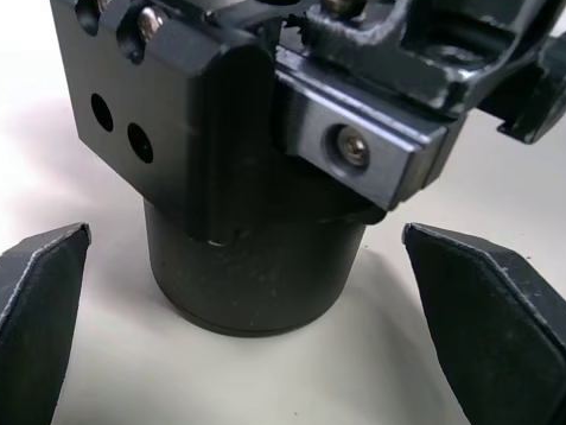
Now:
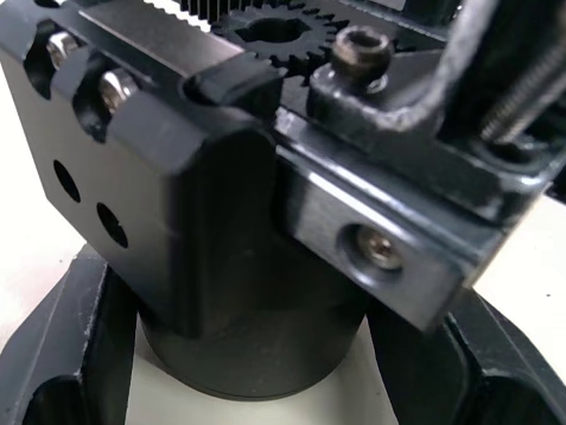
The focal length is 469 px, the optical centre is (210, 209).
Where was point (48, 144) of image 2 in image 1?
[88, 80]
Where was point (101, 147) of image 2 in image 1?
[137, 68]
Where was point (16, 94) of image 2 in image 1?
[62, 37]
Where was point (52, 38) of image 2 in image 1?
out of view
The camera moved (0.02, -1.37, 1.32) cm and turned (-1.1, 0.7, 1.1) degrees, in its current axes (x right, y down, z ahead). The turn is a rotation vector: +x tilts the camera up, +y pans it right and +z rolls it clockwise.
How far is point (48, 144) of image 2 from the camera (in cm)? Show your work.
In image 1: (88, 80)
Lens distortion: small
With the camera's turn undone = (88, 80) rotated by (1.1, -0.7, -1.1) degrees = (79, 72)
Shift in y = 72 − 144 = -72 px
Pixels from centre = 72 − 209 = -137 px
Depth = (focal length × move down − pixels from centre × move ahead) / shift = (469 × (-1.37) − (-137) × 1.32) / (-72) = (-642.53 − (-180.84)) / (-72) = -461.69 / (-72) = 6.4 cm
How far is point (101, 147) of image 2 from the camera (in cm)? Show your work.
In image 1: (137, 68)
Lens distortion: small
With the camera's turn undone = (137, 68) rotated by (1.1, -0.7, -1.1) degrees = (128, 59)
Shift in y = 59 − 147 = -88 px
Pixels from centre = 59 − 209 = -150 px
Depth = (focal length × move down − pixels from centre × move ahead) / shift = (469 × (-1.37) − (-150) × 1.32) / (-88) = (-642.53 − (-198)) / (-88) = -444.53 / (-88) = 5.1 cm
